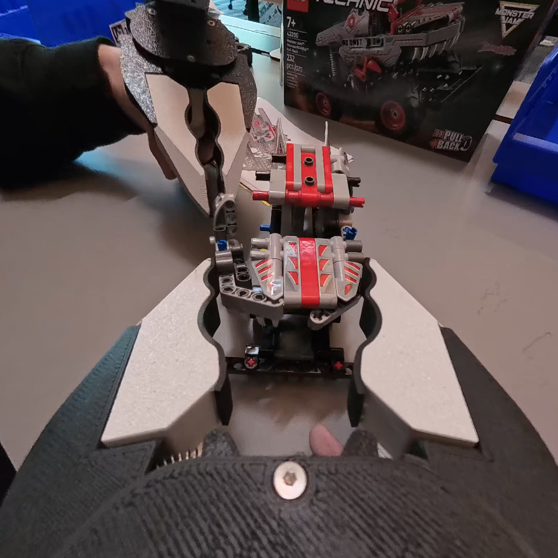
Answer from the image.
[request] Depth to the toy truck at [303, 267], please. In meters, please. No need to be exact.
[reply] The depth is 0.13m.
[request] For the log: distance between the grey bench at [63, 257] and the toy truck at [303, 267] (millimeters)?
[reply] They're about 218mm apart.
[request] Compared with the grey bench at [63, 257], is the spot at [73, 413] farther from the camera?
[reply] No
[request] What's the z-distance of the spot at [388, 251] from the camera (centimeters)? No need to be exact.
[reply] That's 24cm.
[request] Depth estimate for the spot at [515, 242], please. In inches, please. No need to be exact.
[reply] Approximately 9in.
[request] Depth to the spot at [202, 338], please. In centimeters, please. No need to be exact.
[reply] Approximately 8cm.
